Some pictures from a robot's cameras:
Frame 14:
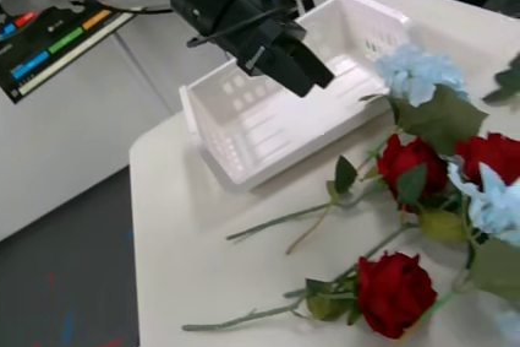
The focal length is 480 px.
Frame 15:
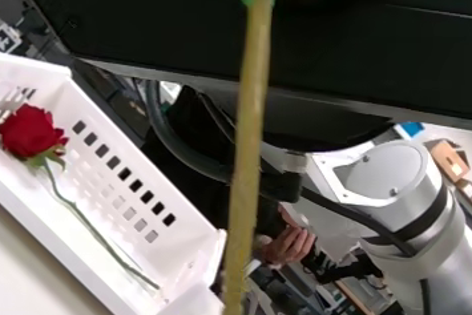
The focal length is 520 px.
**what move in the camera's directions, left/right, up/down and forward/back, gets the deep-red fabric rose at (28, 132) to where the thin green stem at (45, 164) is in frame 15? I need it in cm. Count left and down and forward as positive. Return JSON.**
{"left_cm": -0.5, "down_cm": 3.8, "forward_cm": 4.4}

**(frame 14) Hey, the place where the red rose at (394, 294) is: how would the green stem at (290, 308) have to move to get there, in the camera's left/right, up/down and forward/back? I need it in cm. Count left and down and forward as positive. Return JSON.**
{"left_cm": -8.0, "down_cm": -4.9, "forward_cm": -10.3}

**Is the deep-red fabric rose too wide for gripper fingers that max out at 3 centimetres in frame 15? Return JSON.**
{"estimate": true}

